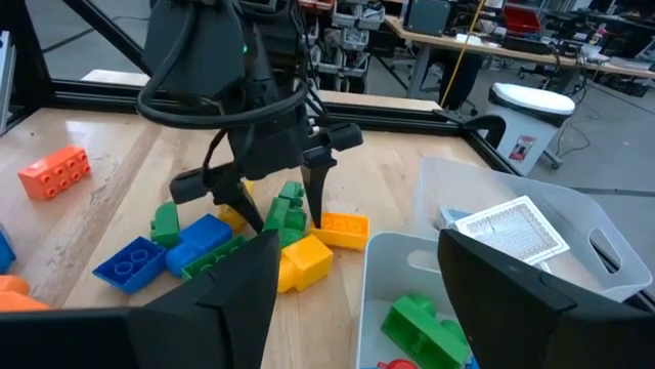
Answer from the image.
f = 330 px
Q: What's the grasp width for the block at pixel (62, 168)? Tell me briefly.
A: In reality, the block at pixel (62, 168) is 3.8 cm wide.
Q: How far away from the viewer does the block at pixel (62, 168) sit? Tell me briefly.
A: The distance from the camera to the block at pixel (62, 168) is 35.1 cm.
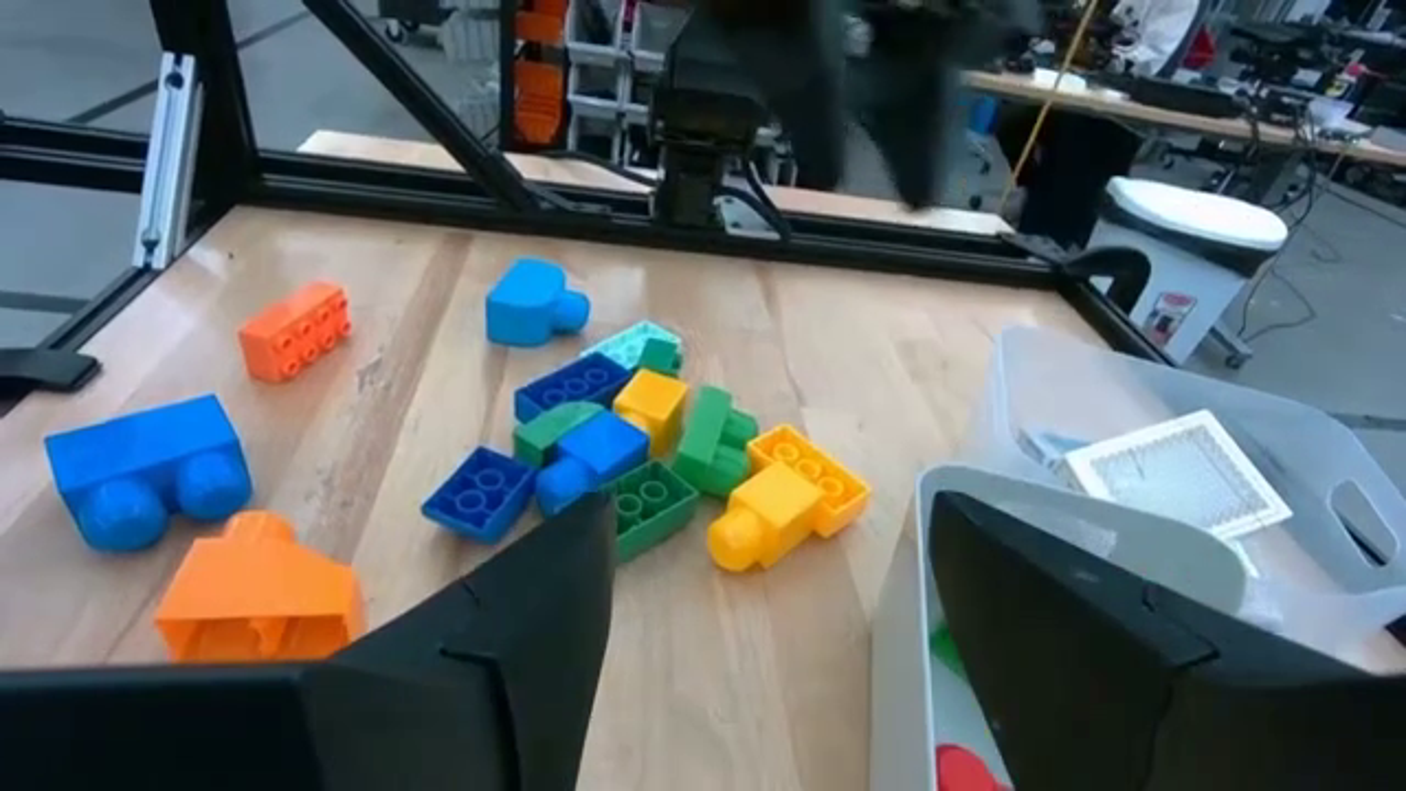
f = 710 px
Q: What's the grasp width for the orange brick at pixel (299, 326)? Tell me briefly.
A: In reality, the orange brick at pixel (299, 326) is 3.6 cm wide.
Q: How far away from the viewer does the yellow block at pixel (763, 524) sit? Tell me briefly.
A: The distance from the camera to the yellow block at pixel (763, 524) is 33.1 cm.
